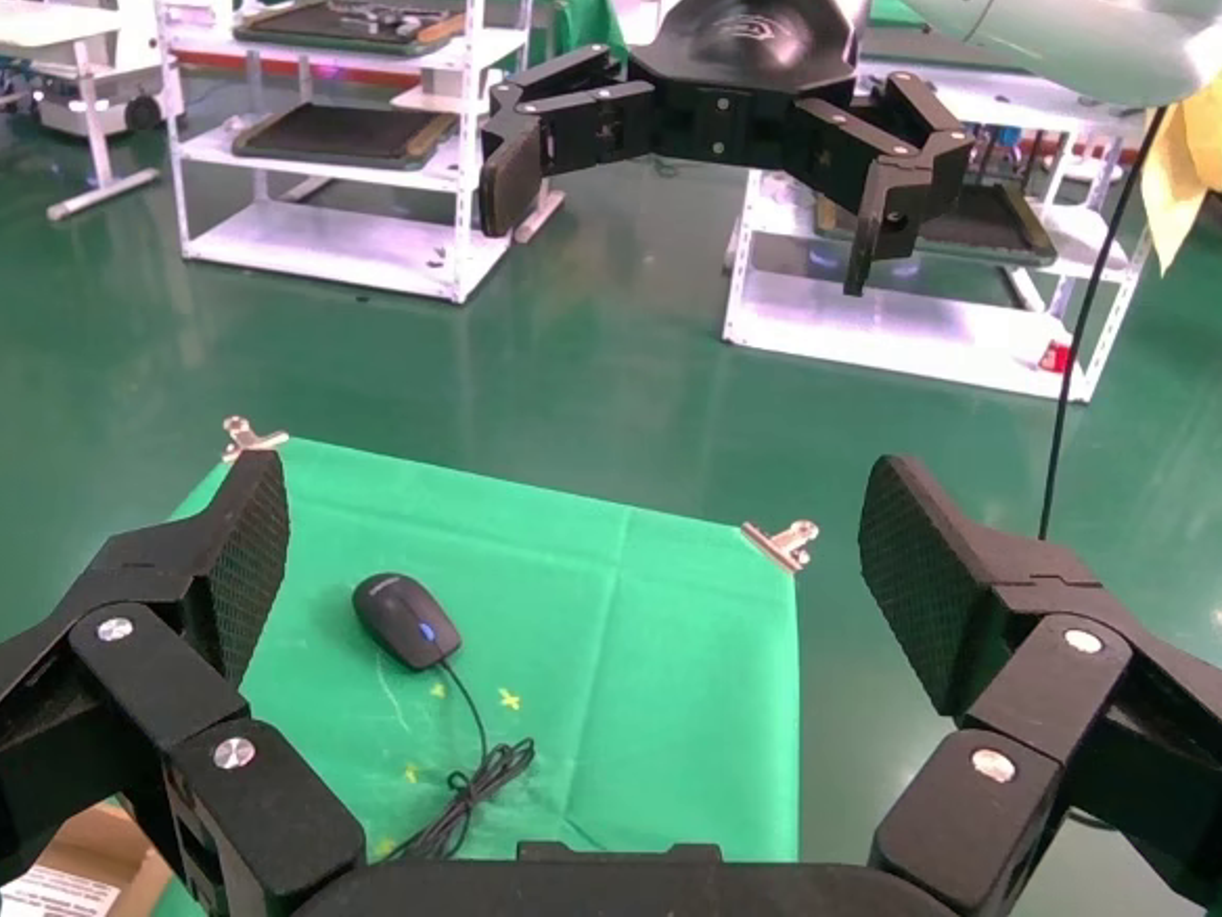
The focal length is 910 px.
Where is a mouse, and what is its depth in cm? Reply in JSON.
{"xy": [402, 614], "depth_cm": 76.4}
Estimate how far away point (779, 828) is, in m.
0.655
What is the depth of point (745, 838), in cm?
64.9
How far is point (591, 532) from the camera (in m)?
0.923
